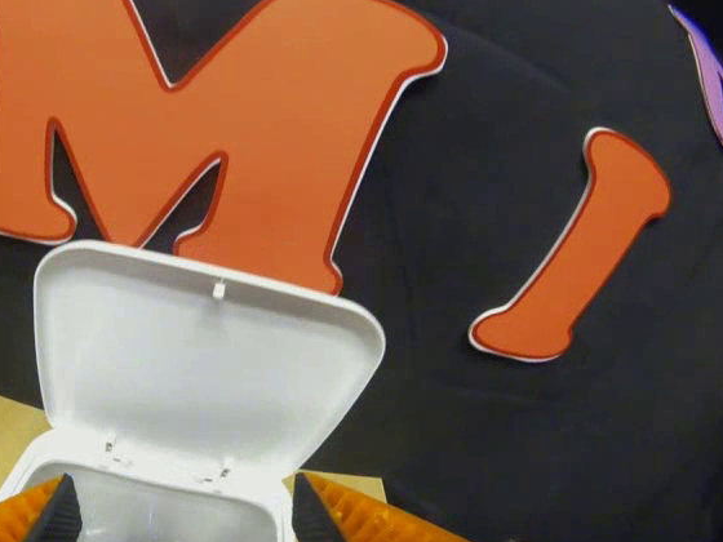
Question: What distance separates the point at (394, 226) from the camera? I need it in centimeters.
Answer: 33.5 centimeters, roughly.

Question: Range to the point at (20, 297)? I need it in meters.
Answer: That's 0.312 meters.

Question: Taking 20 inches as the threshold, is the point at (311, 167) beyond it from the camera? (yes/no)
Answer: no

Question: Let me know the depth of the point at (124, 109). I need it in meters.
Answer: Around 0.231 meters.

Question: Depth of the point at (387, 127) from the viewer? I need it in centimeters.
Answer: Around 28.5 centimeters.

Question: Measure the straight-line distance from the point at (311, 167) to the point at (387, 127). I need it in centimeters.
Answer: Around 6.6 centimeters, point to point.

